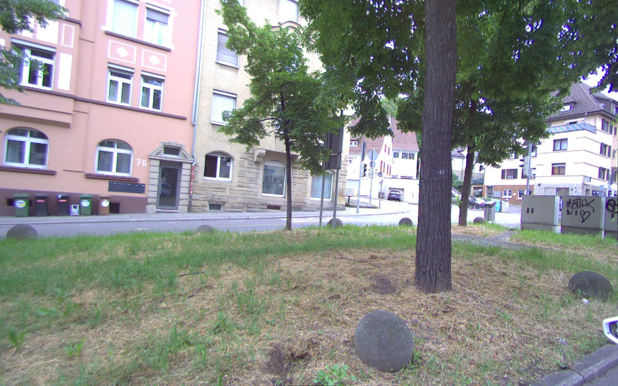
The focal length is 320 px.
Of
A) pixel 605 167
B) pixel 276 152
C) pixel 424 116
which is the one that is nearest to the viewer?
pixel 424 116

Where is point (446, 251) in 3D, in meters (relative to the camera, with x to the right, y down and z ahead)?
(2.58, 1.03, 6.04)

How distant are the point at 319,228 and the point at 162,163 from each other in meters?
11.1

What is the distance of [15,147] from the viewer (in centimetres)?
1375

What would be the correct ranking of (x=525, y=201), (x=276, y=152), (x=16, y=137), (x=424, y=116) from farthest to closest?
(x=276, y=152) → (x=16, y=137) → (x=525, y=201) → (x=424, y=116)

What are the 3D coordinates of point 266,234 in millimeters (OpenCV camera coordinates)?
(-1035, 852, 7217)

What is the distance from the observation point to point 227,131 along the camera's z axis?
8236 millimetres

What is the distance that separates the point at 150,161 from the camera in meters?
15.7

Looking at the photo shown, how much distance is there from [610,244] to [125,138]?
18496 millimetres

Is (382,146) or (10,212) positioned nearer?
(10,212)

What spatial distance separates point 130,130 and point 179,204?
13.6ft

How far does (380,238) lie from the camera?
22.1 ft

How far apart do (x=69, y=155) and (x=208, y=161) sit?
30.7ft

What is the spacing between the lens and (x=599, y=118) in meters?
41.3

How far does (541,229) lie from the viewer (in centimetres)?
1070

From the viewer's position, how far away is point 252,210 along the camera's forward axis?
1800 cm

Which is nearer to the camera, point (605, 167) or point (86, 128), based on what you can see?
point (86, 128)

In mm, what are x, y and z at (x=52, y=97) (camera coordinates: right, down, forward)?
(-11167, -4054, 13667)

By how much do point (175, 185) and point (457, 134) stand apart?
13582mm

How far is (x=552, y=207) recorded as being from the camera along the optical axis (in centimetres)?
1194

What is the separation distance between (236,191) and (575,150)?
43032mm

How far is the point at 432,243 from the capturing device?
3930 millimetres

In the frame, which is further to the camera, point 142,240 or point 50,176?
point 50,176
